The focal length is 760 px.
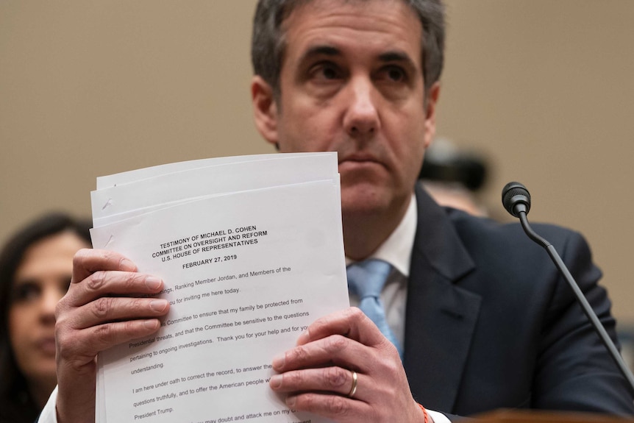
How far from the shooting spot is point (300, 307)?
1517 mm

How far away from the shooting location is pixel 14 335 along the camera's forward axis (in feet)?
11.0

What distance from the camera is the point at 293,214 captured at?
156 cm

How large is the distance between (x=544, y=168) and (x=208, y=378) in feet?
15.2

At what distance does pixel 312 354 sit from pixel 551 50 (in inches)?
191

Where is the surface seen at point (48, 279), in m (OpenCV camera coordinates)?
(-1.20, 0.30, 3.38)

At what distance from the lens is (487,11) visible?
5824 millimetres

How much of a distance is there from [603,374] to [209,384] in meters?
1.13

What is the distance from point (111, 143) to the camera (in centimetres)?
502

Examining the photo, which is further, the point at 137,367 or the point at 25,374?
the point at 25,374

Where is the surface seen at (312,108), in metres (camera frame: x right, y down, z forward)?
(-0.01, -0.31, 2.29)

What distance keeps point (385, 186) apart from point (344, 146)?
176mm

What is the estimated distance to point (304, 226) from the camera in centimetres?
155

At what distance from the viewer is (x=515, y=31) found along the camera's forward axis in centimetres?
576

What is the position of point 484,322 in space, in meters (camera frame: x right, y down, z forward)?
(0.50, 0.33, 2.27)

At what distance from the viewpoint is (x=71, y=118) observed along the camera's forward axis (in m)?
5.01

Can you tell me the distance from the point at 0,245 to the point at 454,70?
3.44 meters

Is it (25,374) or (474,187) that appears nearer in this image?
(25,374)

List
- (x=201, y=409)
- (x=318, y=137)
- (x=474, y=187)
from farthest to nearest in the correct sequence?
(x=474, y=187)
(x=318, y=137)
(x=201, y=409)

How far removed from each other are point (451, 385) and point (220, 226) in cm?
94

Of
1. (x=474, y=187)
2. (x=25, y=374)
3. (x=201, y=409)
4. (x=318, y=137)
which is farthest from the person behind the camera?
(x=474, y=187)

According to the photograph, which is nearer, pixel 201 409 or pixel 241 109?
pixel 201 409

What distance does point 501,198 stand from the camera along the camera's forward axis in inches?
69.2
